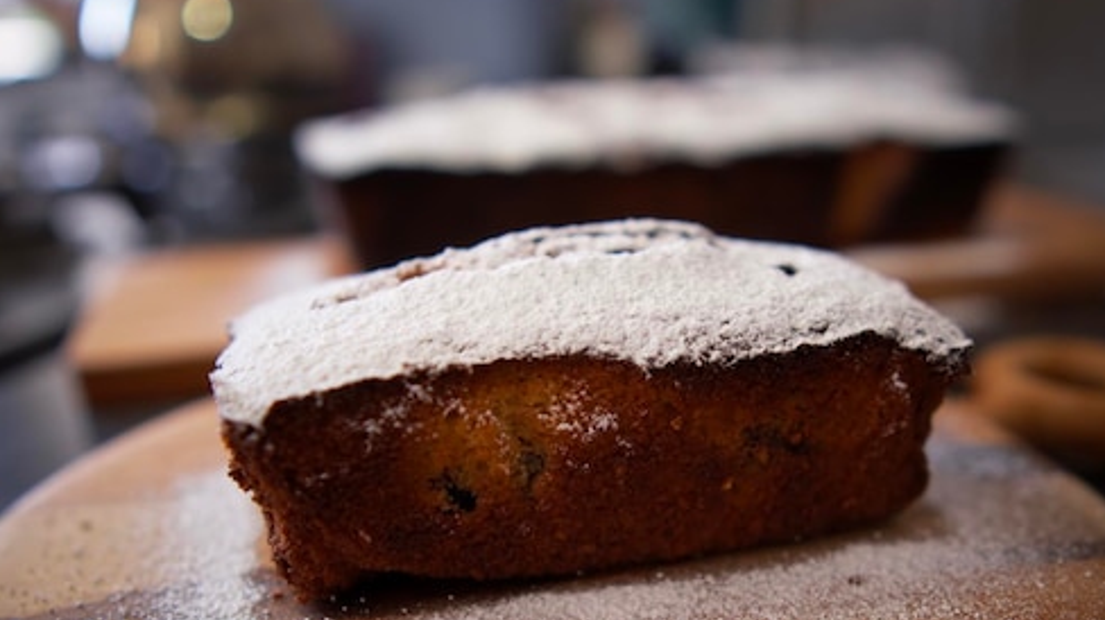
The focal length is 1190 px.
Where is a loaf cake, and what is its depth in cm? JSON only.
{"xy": [580, 403], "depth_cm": 24.7}
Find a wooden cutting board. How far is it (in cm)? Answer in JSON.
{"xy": [211, 286], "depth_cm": 45.7}
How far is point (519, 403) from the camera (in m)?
0.24
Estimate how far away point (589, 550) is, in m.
0.26
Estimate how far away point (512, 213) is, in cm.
43.4
